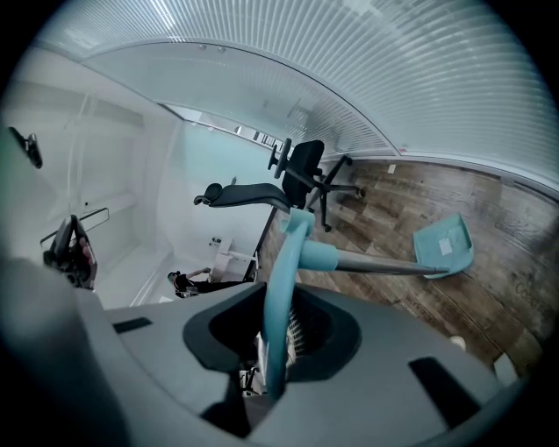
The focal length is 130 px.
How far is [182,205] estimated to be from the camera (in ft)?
7.61

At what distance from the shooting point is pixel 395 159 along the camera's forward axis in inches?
25.18

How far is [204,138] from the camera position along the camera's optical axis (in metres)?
1.95

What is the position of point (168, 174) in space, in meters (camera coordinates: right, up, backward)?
(-2.172, 0.939, -2.054)

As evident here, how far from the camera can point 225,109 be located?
3.318 ft

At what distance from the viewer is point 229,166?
2.22m

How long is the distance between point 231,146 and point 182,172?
3.465 feet

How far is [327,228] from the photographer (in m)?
1.08

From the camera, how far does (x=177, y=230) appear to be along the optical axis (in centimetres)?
247.9

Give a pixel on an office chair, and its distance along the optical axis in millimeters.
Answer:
(305, 174), 778 millimeters

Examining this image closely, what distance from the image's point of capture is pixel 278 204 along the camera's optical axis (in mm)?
900

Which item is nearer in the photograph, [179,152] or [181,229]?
[179,152]

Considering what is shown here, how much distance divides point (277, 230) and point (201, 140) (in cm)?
216.2

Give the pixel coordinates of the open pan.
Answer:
[445,247]

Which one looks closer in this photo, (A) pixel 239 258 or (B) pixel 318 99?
(B) pixel 318 99

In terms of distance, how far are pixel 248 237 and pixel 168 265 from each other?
1.98 metres

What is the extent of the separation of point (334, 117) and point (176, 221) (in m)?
3.15

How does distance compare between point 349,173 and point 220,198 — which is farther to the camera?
point 349,173

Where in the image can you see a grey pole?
[376, 266]

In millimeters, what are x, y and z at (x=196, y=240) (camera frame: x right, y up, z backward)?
(-1837, -388, -2635)
